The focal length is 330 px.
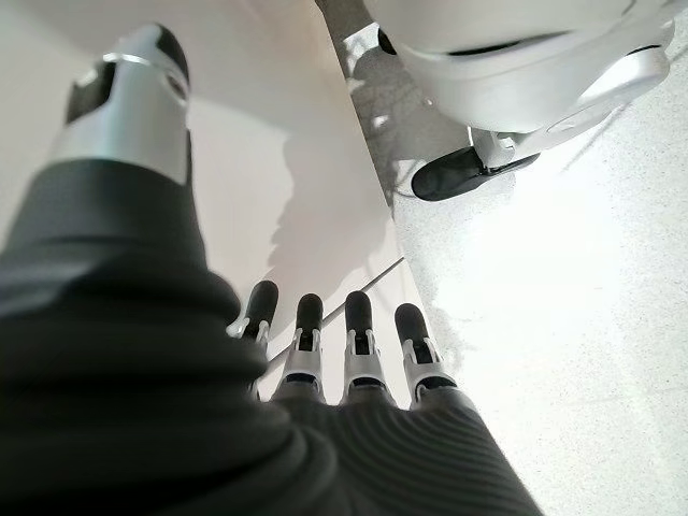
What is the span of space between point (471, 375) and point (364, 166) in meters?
0.395

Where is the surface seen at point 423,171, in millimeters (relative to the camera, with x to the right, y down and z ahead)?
(161, -105, 537)

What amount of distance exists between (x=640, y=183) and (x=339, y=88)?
420 mm

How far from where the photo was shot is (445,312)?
58.1cm

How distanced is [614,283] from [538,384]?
0.616 feet

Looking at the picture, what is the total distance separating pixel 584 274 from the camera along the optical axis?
19.80 inches

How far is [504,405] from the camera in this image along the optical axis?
560 millimetres

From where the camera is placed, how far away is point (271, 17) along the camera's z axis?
30.1 cm

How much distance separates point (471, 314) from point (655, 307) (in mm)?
229

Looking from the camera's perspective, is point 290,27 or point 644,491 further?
point 644,491

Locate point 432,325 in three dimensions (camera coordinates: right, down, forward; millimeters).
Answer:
(194, 152, 592)

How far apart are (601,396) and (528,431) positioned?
11.9 centimetres

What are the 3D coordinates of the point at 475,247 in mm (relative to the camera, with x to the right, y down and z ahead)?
(251, 16, 555)

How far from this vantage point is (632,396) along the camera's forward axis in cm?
49.8

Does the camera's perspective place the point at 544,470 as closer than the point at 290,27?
No

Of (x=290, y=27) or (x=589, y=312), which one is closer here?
(x=290, y=27)

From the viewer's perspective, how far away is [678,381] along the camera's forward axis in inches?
18.69

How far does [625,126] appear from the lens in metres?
0.465

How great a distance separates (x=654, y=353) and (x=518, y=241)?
22.6cm

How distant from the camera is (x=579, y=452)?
0.528 m

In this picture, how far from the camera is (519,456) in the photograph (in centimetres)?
56.0
